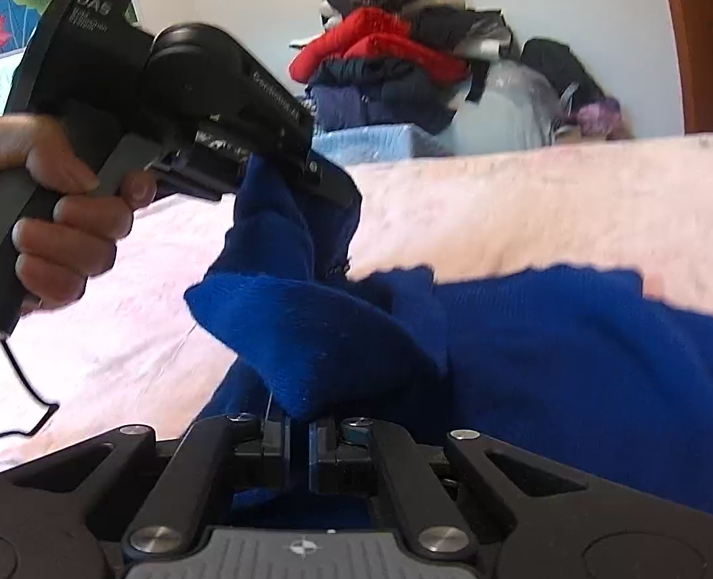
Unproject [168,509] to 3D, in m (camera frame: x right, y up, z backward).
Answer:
(-0.026, -0.031, -0.061)

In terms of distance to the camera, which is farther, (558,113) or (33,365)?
(558,113)

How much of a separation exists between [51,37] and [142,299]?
33.9cm

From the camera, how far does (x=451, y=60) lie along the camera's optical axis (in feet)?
5.424

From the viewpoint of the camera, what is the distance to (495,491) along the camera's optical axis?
0.071 metres

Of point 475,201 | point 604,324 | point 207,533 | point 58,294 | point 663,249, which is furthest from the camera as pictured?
point 475,201

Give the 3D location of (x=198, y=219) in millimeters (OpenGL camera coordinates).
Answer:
(-216, 96, -644)

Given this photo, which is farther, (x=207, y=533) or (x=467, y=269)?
(x=467, y=269)

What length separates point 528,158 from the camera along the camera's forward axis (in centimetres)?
56.6

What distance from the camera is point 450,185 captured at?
0.537 meters

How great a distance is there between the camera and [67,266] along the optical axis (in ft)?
0.523

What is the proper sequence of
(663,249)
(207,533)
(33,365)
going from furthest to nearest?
1. (33,365)
2. (663,249)
3. (207,533)

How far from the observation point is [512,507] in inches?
2.61

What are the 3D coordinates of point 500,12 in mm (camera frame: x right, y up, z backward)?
(641, 1167, -1790)

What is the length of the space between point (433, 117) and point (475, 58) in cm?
32.0

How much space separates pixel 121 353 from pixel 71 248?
0.229 metres

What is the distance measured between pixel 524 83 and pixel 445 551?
1.830 meters

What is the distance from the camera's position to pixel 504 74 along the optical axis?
162.8 centimetres

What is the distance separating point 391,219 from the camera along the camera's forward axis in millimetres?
482

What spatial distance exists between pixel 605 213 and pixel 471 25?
158.9 cm

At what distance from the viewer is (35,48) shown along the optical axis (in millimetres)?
136

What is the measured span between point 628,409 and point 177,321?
337 millimetres

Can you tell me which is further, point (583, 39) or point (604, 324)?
point (583, 39)
